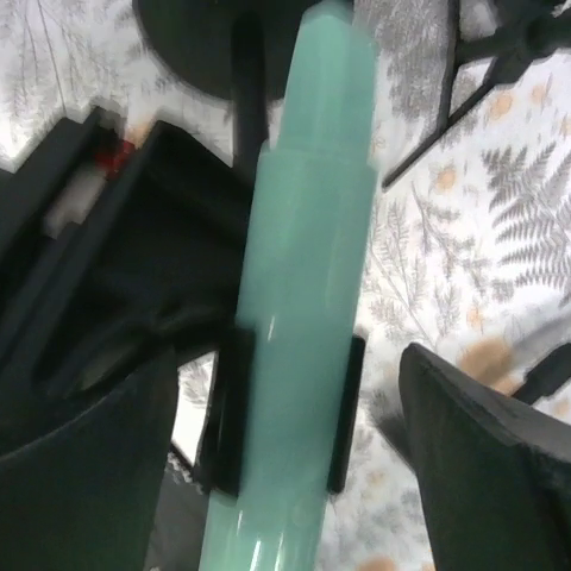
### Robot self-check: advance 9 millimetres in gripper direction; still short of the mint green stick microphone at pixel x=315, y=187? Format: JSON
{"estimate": true}

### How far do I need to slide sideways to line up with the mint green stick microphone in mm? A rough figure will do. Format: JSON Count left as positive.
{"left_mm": -7}

